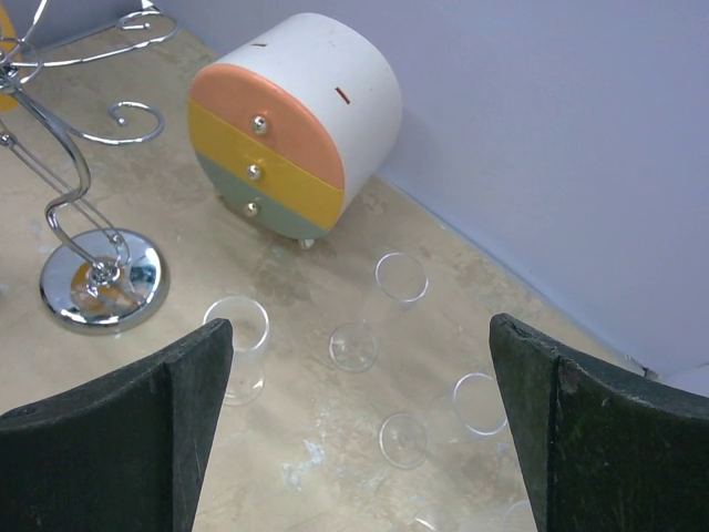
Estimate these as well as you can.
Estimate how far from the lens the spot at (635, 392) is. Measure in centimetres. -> It's roughly 7.7 centimetres from the lens.
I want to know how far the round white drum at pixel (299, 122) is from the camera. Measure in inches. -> It's roughly 18.1 inches from the lens.
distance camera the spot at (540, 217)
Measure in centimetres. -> Somewhere near 66.4 centimetres.
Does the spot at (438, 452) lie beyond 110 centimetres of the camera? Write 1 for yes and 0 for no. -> 0
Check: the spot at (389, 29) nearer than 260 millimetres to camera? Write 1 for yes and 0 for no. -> 0
